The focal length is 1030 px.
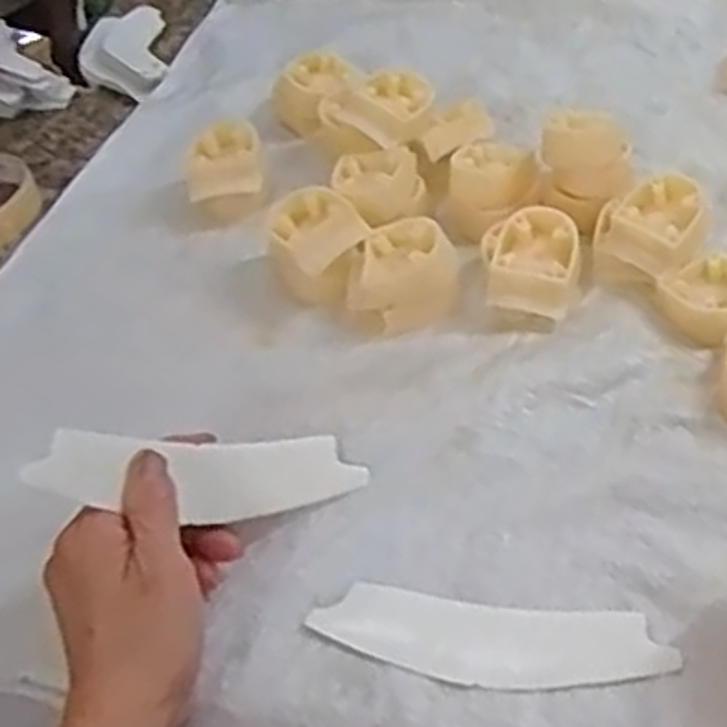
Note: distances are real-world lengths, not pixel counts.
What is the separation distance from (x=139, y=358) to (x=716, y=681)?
1.141ft

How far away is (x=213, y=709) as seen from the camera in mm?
479

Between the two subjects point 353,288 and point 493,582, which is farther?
point 353,288

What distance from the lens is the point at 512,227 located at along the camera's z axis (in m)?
0.575

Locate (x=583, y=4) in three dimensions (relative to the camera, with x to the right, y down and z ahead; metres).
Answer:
(0.174, -0.285, 0.775)

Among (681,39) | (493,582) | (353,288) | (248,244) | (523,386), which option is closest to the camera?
(493,582)

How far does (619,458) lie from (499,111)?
0.969ft

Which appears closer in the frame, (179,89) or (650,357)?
(650,357)

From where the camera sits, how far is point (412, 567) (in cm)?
49.1

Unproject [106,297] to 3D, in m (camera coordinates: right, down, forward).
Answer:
(-0.148, -0.042, 0.644)

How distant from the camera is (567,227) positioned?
56.7 centimetres

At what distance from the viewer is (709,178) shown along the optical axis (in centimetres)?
63.1

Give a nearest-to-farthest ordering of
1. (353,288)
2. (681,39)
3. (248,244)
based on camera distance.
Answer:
(353,288) < (248,244) < (681,39)

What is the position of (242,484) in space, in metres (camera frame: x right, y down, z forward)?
(-0.052, 0.052, 0.504)

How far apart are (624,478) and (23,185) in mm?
450

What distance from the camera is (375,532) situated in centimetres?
50.5

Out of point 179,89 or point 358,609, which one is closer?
point 358,609

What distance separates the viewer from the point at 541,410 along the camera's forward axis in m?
0.530

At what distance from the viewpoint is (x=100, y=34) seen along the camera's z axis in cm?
85.5

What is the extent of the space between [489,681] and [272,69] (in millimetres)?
504

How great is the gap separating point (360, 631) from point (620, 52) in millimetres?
484

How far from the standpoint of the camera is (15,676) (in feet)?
1.636

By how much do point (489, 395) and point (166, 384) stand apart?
181 millimetres
